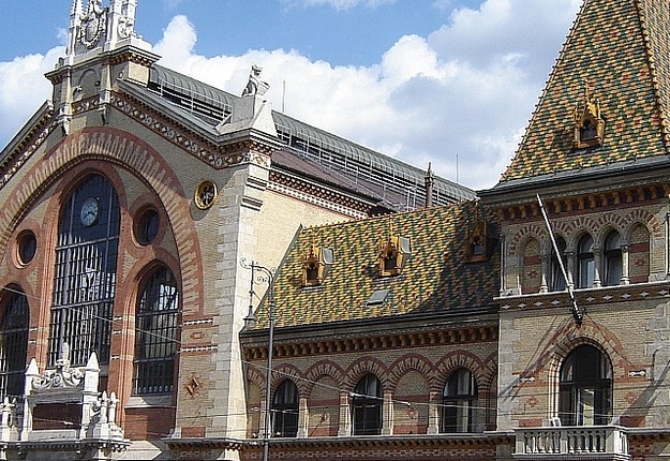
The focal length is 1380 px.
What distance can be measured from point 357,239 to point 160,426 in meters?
9.76

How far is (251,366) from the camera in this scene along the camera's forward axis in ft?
156

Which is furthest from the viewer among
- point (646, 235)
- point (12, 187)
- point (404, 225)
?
point (12, 187)

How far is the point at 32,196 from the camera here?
187 feet

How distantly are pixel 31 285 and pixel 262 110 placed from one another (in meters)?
13.6

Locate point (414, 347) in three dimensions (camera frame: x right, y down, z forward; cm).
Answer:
(248, 366, 4314)

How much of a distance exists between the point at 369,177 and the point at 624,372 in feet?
93.3

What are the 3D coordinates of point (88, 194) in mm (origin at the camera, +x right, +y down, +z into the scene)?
(-9771, -1424, 54963)

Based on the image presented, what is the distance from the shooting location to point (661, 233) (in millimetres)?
36623

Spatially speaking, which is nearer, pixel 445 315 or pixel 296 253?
pixel 445 315

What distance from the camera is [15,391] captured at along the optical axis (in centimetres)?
5607

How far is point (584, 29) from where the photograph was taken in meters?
42.2

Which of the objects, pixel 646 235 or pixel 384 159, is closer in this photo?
pixel 646 235

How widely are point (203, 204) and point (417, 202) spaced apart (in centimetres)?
1653

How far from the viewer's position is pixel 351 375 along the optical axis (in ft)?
147

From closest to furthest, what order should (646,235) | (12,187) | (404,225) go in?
(646,235) → (404,225) → (12,187)

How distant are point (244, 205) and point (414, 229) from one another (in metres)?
6.13

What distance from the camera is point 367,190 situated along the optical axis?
5870 centimetres

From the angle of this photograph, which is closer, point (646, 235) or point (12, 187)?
point (646, 235)

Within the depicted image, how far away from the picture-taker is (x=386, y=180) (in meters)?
64.9

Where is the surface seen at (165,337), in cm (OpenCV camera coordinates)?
(-617, 389, 5049)

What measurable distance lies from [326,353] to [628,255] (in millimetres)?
12229

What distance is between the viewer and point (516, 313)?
129 ft
